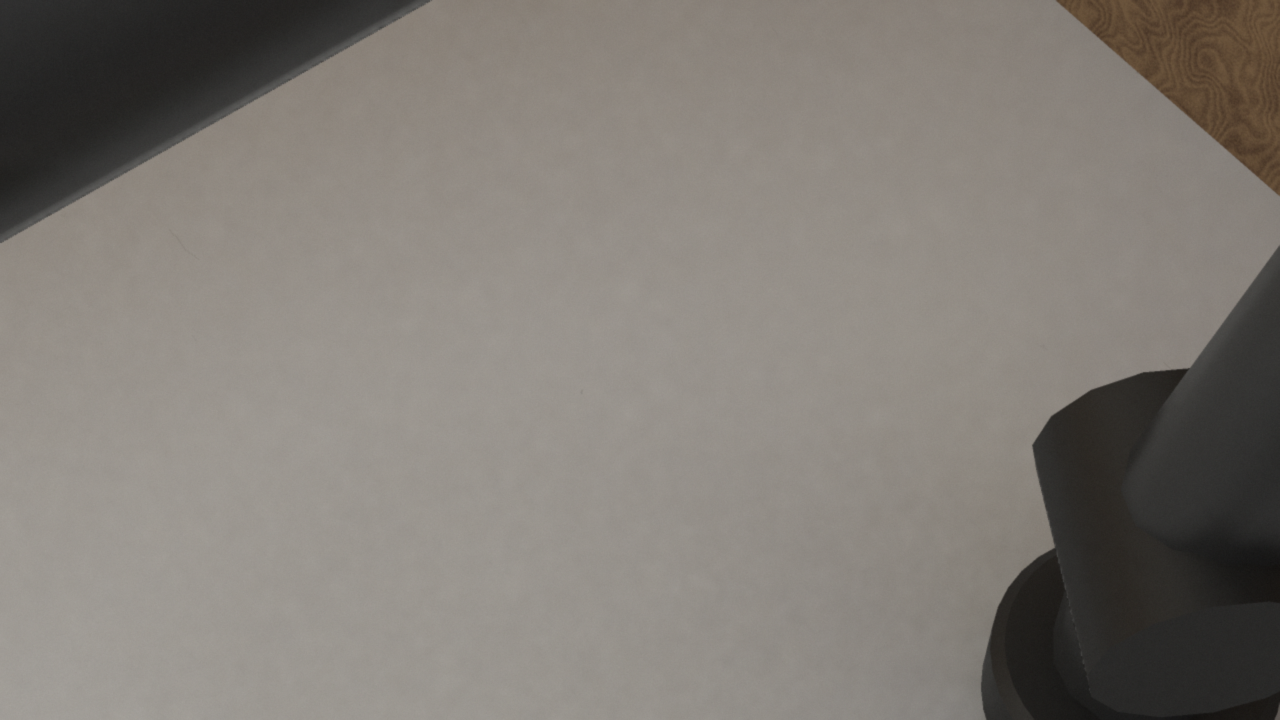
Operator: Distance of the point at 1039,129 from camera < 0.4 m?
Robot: no
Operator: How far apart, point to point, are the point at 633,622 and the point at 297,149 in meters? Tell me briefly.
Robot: The point at 633,622 and the point at 297,149 are 0.25 m apart.
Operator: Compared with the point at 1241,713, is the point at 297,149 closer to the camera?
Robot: no
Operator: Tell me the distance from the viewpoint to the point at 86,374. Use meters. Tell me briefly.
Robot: The distance from the camera to the point at 86,374 is 0.73 m.
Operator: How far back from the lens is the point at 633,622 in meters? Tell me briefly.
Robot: From where the picture was taken, the point at 633,622 is about 0.66 m away.
